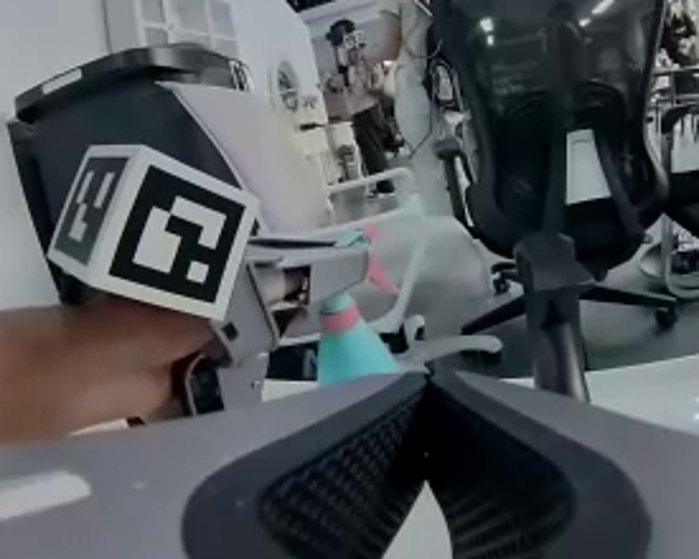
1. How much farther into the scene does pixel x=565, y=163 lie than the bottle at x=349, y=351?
34.8 cm.
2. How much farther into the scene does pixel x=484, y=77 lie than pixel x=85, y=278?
51.5 cm.
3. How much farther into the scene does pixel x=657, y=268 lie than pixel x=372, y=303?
30.9 cm.
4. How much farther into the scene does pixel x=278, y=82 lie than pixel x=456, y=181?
233.4 cm.
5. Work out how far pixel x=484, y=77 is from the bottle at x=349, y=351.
63.2 cm.
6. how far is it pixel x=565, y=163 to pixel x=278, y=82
330.9 cm.
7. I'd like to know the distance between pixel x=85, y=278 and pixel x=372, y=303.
60.2 cm.
